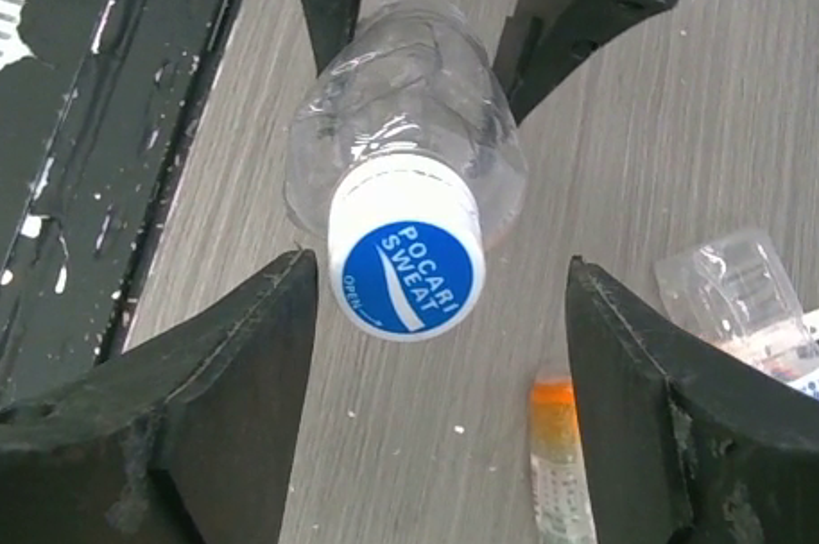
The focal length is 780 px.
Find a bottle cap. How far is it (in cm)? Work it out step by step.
Location: (402, 222)
Edges: (406, 154), (406, 339)
Size in the image = 339 - 154 = 185 px
Real size: about 3.6 cm
Depth = focal length * real size / size in the image = 780 * 3.6 / 185 = 15.2 cm
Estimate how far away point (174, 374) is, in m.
0.09
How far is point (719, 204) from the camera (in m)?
0.51
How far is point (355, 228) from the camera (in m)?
0.14
